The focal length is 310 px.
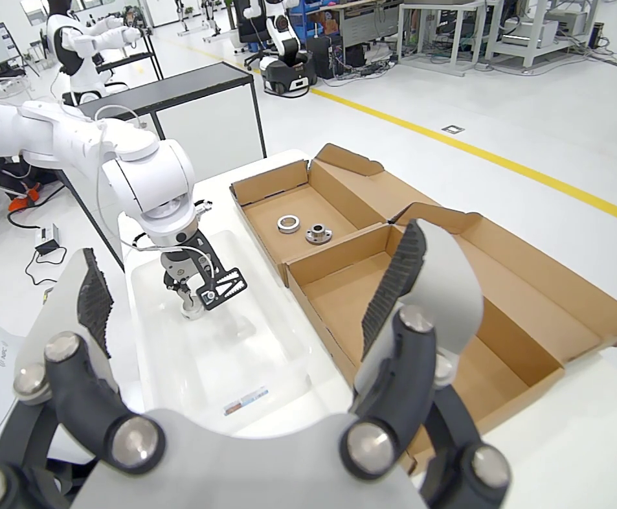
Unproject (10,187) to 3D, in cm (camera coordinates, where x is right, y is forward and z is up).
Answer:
(-239.4, 207.1, 52.7)

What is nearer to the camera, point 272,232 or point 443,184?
point 272,232

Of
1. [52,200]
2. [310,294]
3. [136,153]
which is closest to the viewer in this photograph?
[136,153]

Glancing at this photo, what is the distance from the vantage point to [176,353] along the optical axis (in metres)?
0.499

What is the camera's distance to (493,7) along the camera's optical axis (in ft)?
11.748

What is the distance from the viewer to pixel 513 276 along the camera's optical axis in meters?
0.632

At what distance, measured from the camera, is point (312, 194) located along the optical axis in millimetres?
800

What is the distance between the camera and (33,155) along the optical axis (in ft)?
1.317

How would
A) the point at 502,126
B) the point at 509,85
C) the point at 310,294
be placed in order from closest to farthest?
1. the point at 310,294
2. the point at 502,126
3. the point at 509,85

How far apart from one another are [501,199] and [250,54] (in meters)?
3.800

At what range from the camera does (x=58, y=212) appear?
208.1 cm

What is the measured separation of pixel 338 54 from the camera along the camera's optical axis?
147.79 inches

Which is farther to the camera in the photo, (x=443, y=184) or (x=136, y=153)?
(x=443, y=184)

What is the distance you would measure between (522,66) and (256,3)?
3.084 m

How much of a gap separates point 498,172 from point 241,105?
5.940 ft

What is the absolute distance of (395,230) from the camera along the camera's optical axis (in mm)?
599

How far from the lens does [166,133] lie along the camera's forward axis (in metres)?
0.973

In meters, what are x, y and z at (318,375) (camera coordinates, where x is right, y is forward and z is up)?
(0.009, 0.471, -0.177)

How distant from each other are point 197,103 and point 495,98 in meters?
2.979

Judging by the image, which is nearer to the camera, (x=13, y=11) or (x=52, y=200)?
(x=52, y=200)

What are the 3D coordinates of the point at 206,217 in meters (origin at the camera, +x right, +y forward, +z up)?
(-0.271, 0.769, 0.096)

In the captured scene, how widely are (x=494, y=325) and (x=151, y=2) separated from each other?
6.731 meters

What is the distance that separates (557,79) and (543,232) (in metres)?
2.383
